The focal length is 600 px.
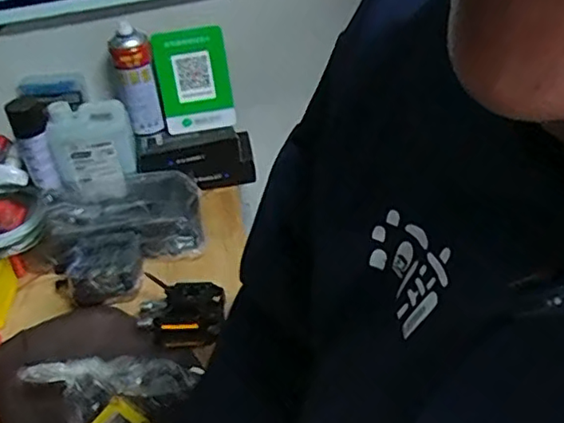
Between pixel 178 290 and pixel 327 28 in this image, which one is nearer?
pixel 178 290

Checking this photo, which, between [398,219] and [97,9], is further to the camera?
[97,9]

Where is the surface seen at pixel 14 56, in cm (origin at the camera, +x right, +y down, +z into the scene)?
(-40.1, -23.2, 90.8)

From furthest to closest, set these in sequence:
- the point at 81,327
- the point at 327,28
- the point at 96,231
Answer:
the point at 327,28
the point at 96,231
the point at 81,327

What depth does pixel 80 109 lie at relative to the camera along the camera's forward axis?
0.899 meters

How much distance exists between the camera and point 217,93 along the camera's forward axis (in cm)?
96.0

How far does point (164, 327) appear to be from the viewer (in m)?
0.744

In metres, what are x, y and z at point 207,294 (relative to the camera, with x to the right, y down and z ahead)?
(-0.098, 0.107, 0.776)

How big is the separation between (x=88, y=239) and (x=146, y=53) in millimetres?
288

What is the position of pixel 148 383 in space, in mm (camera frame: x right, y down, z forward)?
(-144, 186, 642)

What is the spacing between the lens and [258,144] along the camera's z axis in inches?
39.57

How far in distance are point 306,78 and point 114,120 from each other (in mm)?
313

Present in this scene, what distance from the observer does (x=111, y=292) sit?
0.788m

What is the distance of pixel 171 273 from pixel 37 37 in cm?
40.5

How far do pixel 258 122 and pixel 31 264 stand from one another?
1.357ft

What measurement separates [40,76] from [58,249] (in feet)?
0.893

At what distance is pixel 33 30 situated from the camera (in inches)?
35.22

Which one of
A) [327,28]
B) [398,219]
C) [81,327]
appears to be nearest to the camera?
[398,219]

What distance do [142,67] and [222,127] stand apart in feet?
0.511

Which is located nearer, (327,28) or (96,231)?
(96,231)

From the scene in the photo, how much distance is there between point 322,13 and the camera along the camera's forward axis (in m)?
0.942

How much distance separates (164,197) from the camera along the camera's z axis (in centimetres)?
90.5

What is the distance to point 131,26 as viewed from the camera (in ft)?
2.874
